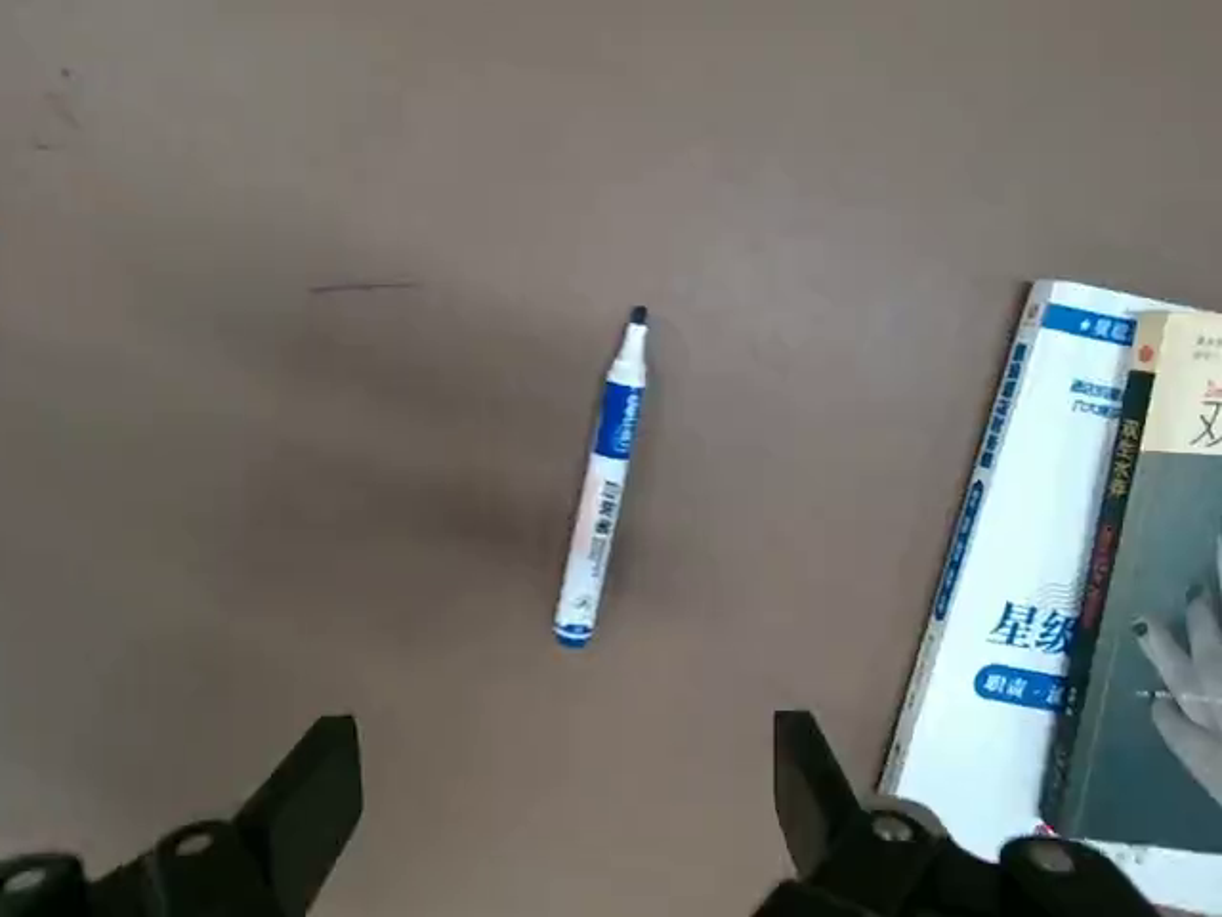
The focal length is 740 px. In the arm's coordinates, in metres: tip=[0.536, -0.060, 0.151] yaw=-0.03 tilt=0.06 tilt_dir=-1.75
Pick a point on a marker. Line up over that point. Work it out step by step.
Marker: pixel (604, 478)
Going straight down, the gripper lands at: (595, 543)
Gap right in the picture ≈ 0.003 m
Gap up in the picture ≈ 0.026 m
Picture right, in the arm's axes = (cos(yaw), sin(yaw)) = (cos(-0.03), sin(-0.03)) = (1.000, -0.030)
Picture up, in the arm's axes = (-sin(yaw), cos(yaw)) = (0.030, 1.000)
Move = gap right · picture right + gap up · picture up = 0.003 · (1.000, -0.030) + 0.026 · (0.030, 1.000) = (0.004, 0.026) m
Target = tip + move = (0.536, -0.060) + (0.004, 0.026) = (0.540, -0.034) m
Length of the move = √(0.004² + 0.026²) = 0.026 m
Already lined up (within 0.02 m)? 0.026 ≥ 0.02, so no
